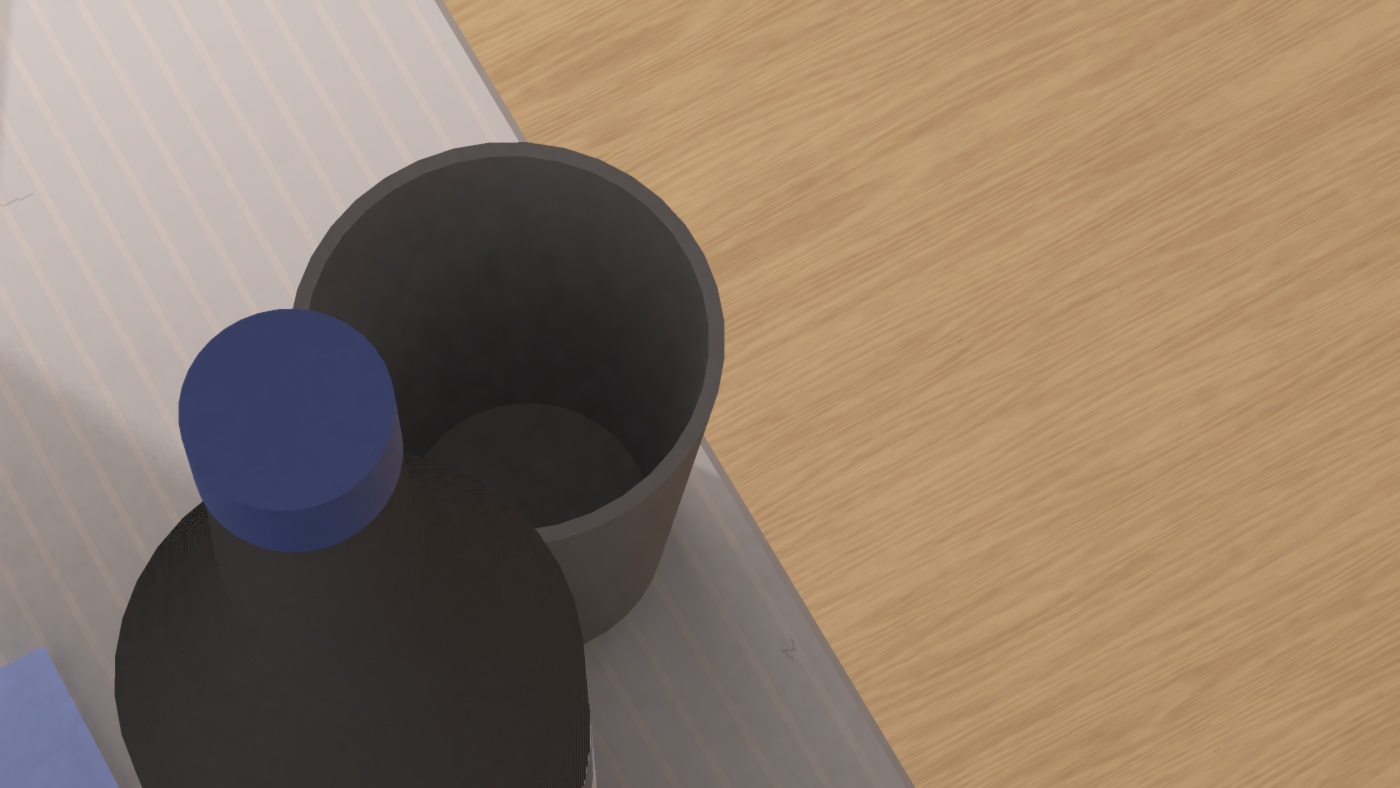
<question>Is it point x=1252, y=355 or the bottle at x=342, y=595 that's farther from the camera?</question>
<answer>Point x=1252, y=355</answer>
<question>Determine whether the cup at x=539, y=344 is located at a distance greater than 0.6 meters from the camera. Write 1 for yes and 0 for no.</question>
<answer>1</answer>
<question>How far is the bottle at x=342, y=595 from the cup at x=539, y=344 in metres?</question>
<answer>0.270 meters</answer>
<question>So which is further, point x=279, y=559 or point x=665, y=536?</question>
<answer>Point x=665, y=536</answer>
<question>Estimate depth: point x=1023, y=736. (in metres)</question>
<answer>1.895 meters</answer>
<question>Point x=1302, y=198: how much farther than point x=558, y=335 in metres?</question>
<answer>1.061 meters</answer>
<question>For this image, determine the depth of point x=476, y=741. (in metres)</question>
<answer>0.711 meters</answer>
